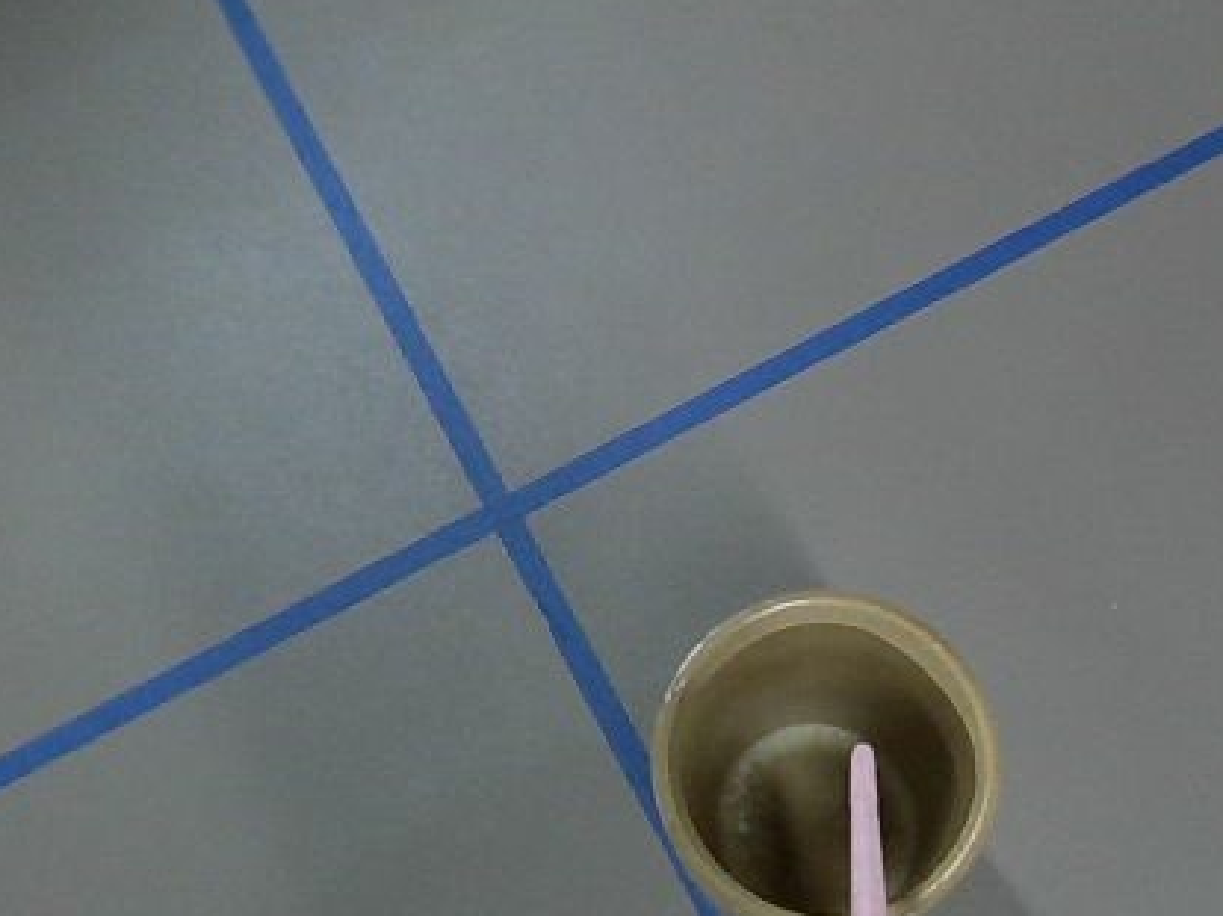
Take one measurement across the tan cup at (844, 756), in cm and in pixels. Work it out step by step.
Actual span ≈ 8.0 cm
Endpoints: (663, 817), (988, 709)
Apparent span = sqrt((988 - 663)^2 + (817 - 709)^2) = 342 px
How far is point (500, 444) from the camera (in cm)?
47.3
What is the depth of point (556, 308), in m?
0.49
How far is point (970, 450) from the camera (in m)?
0.47
